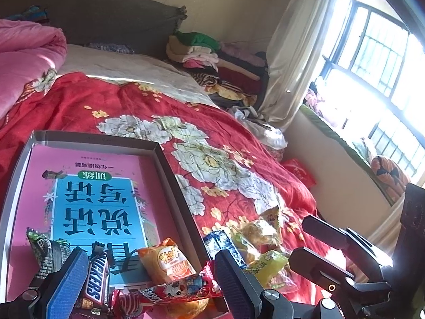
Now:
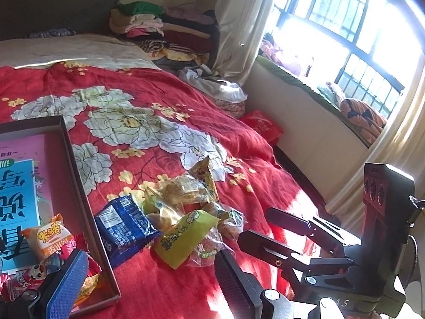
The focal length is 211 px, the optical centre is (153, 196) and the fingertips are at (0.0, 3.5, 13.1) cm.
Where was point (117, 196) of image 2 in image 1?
[211, 230]
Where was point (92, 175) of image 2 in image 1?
[188, 206]
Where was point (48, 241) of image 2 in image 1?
[168, 263]
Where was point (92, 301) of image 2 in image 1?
[198, 318]
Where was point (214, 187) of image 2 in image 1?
[280, 233]
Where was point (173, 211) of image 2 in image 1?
[254, 249]
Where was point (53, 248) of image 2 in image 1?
[174, 269]
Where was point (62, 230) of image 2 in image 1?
[179, 254]
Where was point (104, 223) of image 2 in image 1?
[209, 253]
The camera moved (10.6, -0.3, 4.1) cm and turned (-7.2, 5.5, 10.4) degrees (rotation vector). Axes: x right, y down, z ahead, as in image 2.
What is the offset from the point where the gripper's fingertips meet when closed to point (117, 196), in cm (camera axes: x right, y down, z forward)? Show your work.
Match in image 1: (211, 230)
Lens distortion: small
Without the rotation = (211, 230) rotated by (7.2, -5.5, -10.4) degrees = (192, 194)
Parallax in x = 192 - 117 = 75 px
Pixels from centre = 192 - 153 = 39 px
Depth = (focal length * move right - pixels from centre * move ahead) / parallax = (211 * 10.6 - 39 * 4.1) / 75 = (2236.6 - 159.9) / 75 = 2076.7 / 75 = 27.7 cm
Right of the camera = (x - centre x) * depth / focal length = (117 - 153) * 27.7 / 211 = -4.7 cm
Down from the camera = (y - centre y) * depth / focal length = (196 - 196) * 27.7 / 211 = 0.0 cm
From the fingertips = (right, down, depth) - fingertips = (-4.7, 0.0, 27.7) - (0.0, 3.5, 13.1) = (-4.7, -3.5, 14.6) cm
Would the fingertips close on that exact spot? no
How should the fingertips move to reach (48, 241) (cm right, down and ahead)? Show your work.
Match in image 1: (168, 263)
Lens distortion: too large to triangulate
Depth ~ 18.1 cm
Right of the camera ~ -10.0 cm
Down from the camera ~ 4.3 cm
From the fingertips = (right, down, depth) - fingertips = (-10.0, 4.3, 18.1) - (0.0, 3.5, 13.1) = (-10.0, 0.8, 5.0) cm
Would the fingertips close on that exact spot? no
